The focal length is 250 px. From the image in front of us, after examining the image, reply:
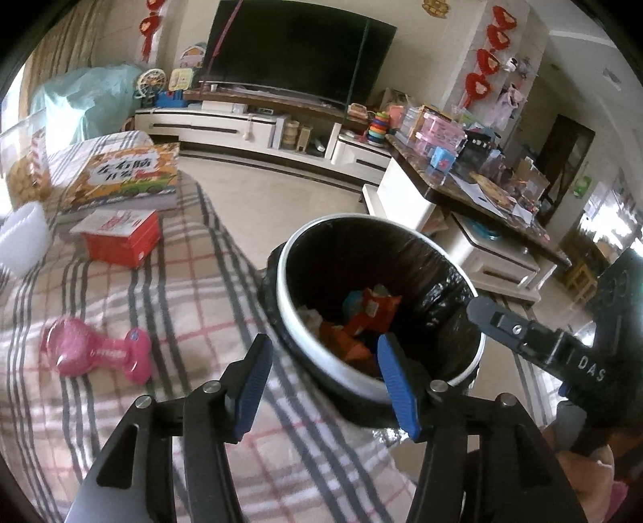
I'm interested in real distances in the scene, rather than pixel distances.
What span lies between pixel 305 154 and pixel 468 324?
1.572 m

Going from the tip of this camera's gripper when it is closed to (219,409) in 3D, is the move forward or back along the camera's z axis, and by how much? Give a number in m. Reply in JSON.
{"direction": "back", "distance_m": 0.064}

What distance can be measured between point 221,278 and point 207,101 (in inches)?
66.45

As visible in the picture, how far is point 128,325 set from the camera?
0.131 m

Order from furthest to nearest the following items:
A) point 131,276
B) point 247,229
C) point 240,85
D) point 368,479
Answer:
1. point 240,85
2. point 247,229
3. point 131,276
4. point 368,479

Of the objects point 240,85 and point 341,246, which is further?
point 240,85

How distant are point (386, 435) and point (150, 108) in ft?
6.916

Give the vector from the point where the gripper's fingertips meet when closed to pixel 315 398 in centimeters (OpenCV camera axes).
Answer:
(-0.6, 4.0, 0.9)

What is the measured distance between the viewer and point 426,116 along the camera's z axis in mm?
866

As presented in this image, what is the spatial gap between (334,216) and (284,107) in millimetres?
1441

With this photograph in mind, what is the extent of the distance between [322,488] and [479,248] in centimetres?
106.3

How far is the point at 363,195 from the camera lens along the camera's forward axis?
4.445 feet

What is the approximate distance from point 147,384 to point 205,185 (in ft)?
4.422

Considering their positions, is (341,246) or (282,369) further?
(341,246)

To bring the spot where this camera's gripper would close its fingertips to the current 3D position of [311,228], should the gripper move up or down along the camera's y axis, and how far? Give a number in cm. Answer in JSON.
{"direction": "up", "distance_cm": 8.1}

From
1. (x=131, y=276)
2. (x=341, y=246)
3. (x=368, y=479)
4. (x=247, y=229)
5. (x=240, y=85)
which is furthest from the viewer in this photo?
(x=240, y=85)

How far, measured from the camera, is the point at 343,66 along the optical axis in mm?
1143

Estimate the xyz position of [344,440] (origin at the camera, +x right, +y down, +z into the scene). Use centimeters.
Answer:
(1.2, 10.0, 12.8)

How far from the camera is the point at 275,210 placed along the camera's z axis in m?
1.198

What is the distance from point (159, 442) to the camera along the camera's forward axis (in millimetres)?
51

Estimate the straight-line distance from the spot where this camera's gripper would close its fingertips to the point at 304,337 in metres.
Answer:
0.029

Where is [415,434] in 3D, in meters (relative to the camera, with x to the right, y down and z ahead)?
(0.027, 0.048, 0.060)

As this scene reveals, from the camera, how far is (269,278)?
0.195 meters

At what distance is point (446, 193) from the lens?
726 mm

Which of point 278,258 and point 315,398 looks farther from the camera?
point 278,258

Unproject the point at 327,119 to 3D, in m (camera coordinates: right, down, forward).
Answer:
(0.016, -0.981, 1.334)

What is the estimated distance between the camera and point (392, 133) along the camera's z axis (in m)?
1.270
